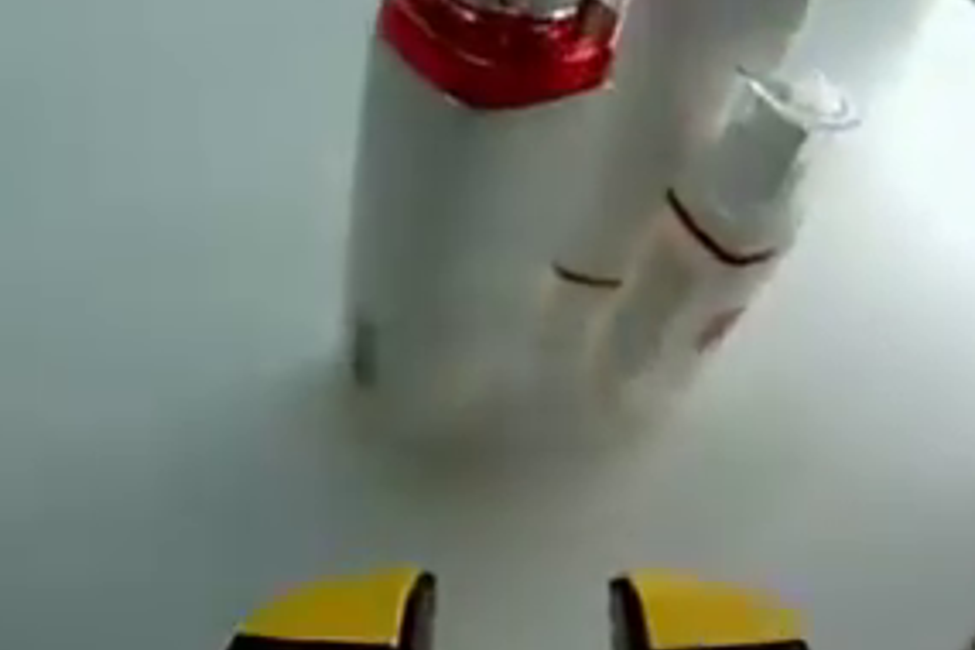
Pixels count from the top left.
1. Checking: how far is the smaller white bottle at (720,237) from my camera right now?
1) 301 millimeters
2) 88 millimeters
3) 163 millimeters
3
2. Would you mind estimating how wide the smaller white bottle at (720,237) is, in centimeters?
3.1 centimeters
